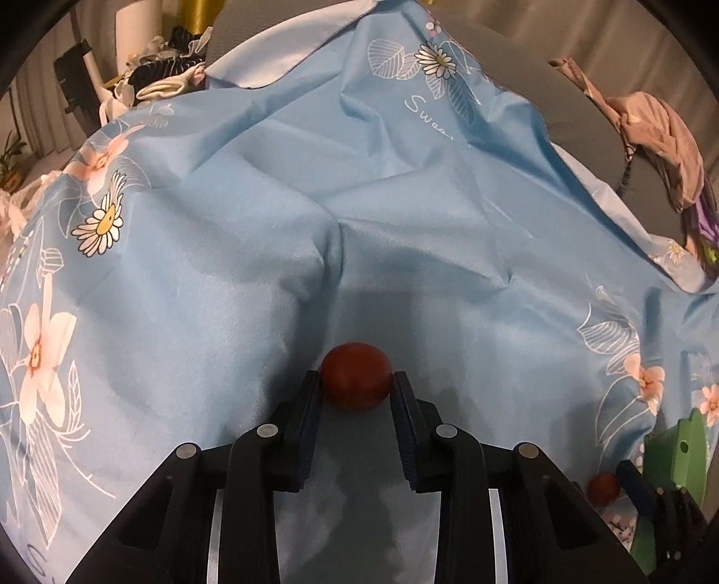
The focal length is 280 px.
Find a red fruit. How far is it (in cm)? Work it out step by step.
Pixel: (355, 372)
Edge pixels: (320, 376), (391, 376)
Span in pixels = 391 - 320 = 71 px
True span ≈ 3.0 cm
Depth = focal length * true span / span in pixels = 280 * 3.0 / 71 = 11.8 cm
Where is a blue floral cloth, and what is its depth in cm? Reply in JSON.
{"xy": [388, 199], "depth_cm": 16.4}
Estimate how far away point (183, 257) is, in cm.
11.2
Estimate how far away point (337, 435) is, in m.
0.116
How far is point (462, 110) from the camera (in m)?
0.277
